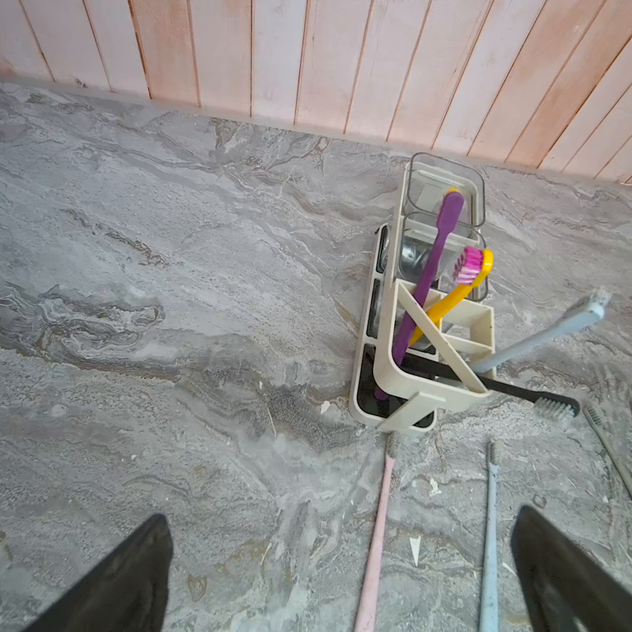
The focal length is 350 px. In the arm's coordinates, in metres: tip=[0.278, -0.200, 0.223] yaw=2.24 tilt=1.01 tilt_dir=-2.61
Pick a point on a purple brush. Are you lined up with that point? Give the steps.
Purple brush: pixel (454, 200)
Spot straight below the gripper: (283, 537)
Offset right in the image ~ 0.080 m
Offset up in the image ~ 0.171 m
Image right, in the arm's axes = (cos(yaw), sin(yaw)) = (cos(2.24), sin(2.24)) = (-0.620, 0.784)
Image up, in the arm's axes = (-sin(yaw), cos(yaw)) = (-0.784, -0.620)
Move = offset right * image right + offset up * image up = 0.080 * (-0.620, 0.784) + 0.171 * (-0.784, -0.620) = (-0.184, -0.043) m
Goal = tip + move = (0.278, -0.200) + (-0.184, -0.043) = (0.094, -0.243) m
Distance to move = sqrt((-0.184)**2 + (-0.043)**2) = 0.189 m
Lined up (within 0.02 m)? 0.189 >= 0.02, so no
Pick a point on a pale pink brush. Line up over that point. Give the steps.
Pale pink brush: pixel (369, 586)
Spot straight below the gripper: (283, 537)
Offset right in the image ~ 0.067 m
Offset up in the image ~ -0.031 m
Image right, in the arm's axes = (cos(yaw), sin(yaw)) = (cos(2.24), sin(2.24)) = (-0.620, 0.784)
Image up, in the arm's axes = (-sin(yaw), cos(yaw)) = (-0.784, -0.620)
Move = offset right * image right + offset up * image up = 0.067 * (-0.620, 0.784) + (-0.031) * (-0.784, -0.620) = (-0.017, 0.072) m
Goal = tip + move = (0.278, -0.200) + (-0.017, 0.072) = (0.261, -0.128) m
Distance to move = sqrt((-0.017)**2 + 0.072**2) = 0.074 m
Lined up already (within 0.02 m)? 0.074 >= 0.02, so no
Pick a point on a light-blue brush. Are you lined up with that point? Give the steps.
Light-blue brush: pixel (489, 584)
Spot straight below the gripper: (283, 537)
Offset right in the image ~ 0.165 m
Offset up in the image ~ -0.031 m
Image right, in the arm's axes = (cos(yaw), sin(yaw)) = (cos(2.24), sin(2.24)) = (-0.620, 0.784)
Image up, in the arm's axes = (-sin(yaw), cos(yaw)) = (-0.784, -0.620)
Move = offset right * image right + offset up * image up = 0.165 * (-0.620, 0.784) + (-0.031) * (-0.784, -0.620) = (-0.078, 0.149) m
Goal = tip + move = (0.278, -0.200) + (-0.078, 0.149) = (0.200, -0.051) m
Distance to move = sqrt((-0.078)**2 + 0.149**2) = 0.168 m
Lined up (within 0.02 m)? 0.168 >= 0.02, so no
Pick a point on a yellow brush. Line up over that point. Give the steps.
Yellow brush: pixel (475, 264)
Spot straight below the gripper: (283, 537)
Offset right in the image ~ 0.075 m
Offset up in the image ~ 0.111 m
Image right, in the arm's axes = (cos(yaw), sin(yaw)) = (cos(2.24), sin(2.24)) = (-0.620, 0.784)
Image up, in the arm's axes = (-sin(yaw), cos(yaw)) = (-0.784, -0.620)
Move = offset right * image right + offset up * image up = 0.075 * (-0.620, 0.784) + 0.111 * (-0.784, -0.620) = (-0.134, -0.010) m
Goal = tip + move = (0.278, -0.200) + (-0.134, -0.010) = (0.144, -0.210) m
Distance to move = sqrt((-0.134)**2 + (-0.010)**2) = 0.134 m
Lined up already (within 0.02 m)? 0.134 >= 0.02, so no
